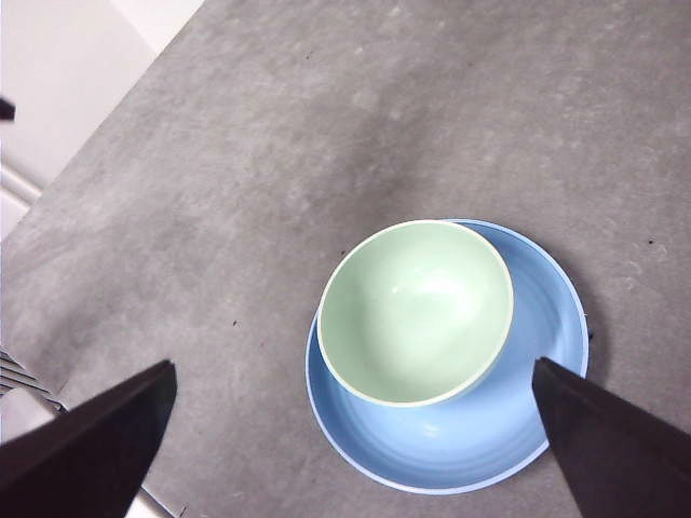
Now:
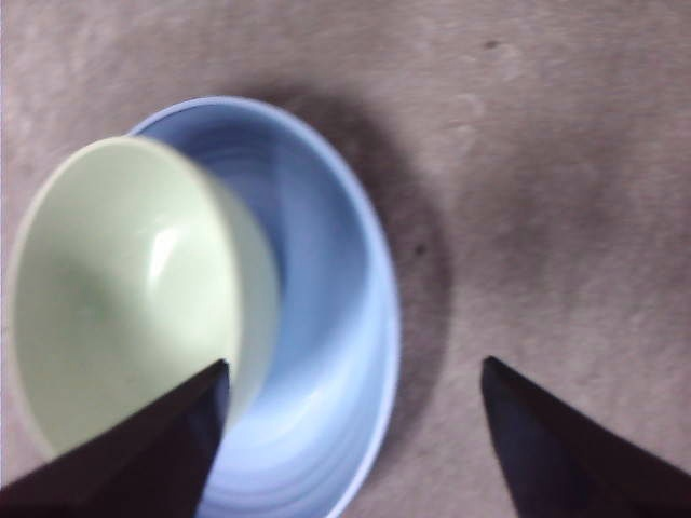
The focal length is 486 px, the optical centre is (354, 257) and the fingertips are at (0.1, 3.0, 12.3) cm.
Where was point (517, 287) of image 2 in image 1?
[654, 368]
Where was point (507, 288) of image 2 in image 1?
[648, 368]
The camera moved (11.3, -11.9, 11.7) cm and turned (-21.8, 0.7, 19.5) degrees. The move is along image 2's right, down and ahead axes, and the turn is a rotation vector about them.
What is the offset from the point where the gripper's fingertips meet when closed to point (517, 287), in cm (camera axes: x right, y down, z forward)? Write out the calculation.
Match in image 1: (654, 368)
Lens distortion: small
Without the rotation = (654, 368) rotated by (21.8, -0.7, -19.5) degrees = (642, 76)
Shift in y = 76 - 287 = -211 px
Pixels from centre = 76 - 257 = -181 px
Depth = (focal length * move down - pixels from centre * move ahead) / shift = (486 * (-11.9) - (-181) * 11.7) / (-211) = (-5783.4 - (-2117.7)) / (-211) = -3665.7 / (-211) = 17.4 cm
Right of the camera = (x - centre x) * depth / focal length = (517 - 354) * 17.4 / 486 = 5.8 cm
Down from the camera = (y - centre y) * depth / focal length = (287 - 257) * 17.4 / 486 = 1.1 cm
Offset = (right, down, depth) - fingertips = (5.8, 1.1, 17.4) - (0.1, 3.0, 12.3) = (5.7, -1.9, 5.1) cm
Between the fingers? no
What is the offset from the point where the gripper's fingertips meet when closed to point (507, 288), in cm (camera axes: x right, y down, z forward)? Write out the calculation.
Match in image 1: (648, 368)
Lens distortion: small
Without the rotation = (648, 368) rotated by (21.8, -0.7, -19.5) degrees = (636, 78)
Shift in y = 78 - 288 = -210 px
Pixels from centre = 78 - 257 = -179 px
Depth = (focal length * move down - pixels from centre * move ahead) / shift = (486 * (-11.9) - (-179) * 11.7) / (-210) = (-5783.4 - (-2094.3)) / (-210) = -3689.1 / (-210) = 17.6 cm
Right of the camera = (x - centre x) * depth / focal length = (507 - 354) * 17.6 / 486 = 5.5 cm
Down from the camera = (y - centre y) * depth / focal length = (288 - 257) * 17.6 / 486 = 1.1 cm
Offset = (right, down, depth) - fingertips = (5.5, 1.1, 17.6) - (0.1, 3.0, 12.3) = (5.4, -1.9, 5.3) cm
Between the fingers? no
